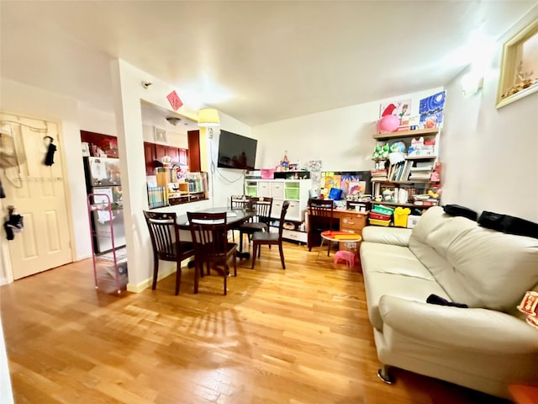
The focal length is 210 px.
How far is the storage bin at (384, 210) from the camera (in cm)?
306.0
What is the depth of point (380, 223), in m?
3.080
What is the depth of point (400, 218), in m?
2.916
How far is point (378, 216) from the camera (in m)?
3.072
